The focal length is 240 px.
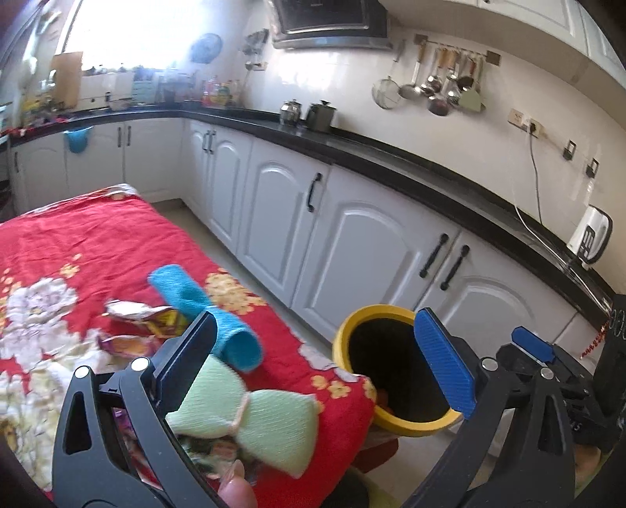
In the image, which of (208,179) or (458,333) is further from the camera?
(208,179)

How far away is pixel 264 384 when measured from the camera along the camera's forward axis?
21.7 cm

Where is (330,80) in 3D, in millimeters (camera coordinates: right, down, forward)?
(102, -984, 1154)

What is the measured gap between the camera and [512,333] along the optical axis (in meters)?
0.404

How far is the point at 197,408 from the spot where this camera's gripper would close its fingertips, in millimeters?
125

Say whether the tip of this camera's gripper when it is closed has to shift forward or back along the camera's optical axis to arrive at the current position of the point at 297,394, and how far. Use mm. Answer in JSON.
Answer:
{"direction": "forward", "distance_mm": 69}

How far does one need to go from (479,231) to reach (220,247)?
1236mm

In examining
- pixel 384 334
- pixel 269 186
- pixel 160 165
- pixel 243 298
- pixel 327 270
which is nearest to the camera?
pixel 243 298

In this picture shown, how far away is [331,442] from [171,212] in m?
1.674

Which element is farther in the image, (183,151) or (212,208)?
(183,151)

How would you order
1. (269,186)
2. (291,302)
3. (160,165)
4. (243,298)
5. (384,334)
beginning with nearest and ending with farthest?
(243,298), (384,334), (269,186), (291,302), (160,165)

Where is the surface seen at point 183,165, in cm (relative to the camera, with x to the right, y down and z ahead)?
(-86.4, -56.1, 137.6)

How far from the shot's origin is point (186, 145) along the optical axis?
1.288m

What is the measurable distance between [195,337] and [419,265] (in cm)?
57.4

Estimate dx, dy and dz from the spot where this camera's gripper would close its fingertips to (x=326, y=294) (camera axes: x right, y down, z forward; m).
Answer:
(0.047, 0.121, 0.677)

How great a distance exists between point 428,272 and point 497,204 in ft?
1.965

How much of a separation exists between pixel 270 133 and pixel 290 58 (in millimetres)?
1040

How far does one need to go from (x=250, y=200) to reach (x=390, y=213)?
23.62 inches

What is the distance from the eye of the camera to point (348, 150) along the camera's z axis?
0.647 meters

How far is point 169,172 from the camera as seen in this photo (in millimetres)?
1381

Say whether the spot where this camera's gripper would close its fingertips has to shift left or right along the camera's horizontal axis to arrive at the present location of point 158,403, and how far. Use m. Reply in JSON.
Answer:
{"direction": "left", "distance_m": 0.049}

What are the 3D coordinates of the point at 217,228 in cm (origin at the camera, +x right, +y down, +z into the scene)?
(-51.8, -11.0, 123.8)

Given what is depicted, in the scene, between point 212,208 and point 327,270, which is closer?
point 327,270

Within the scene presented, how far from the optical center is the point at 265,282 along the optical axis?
103.6cm

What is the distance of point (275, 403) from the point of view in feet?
0.579

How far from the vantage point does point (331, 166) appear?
662 mm

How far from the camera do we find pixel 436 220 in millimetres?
508
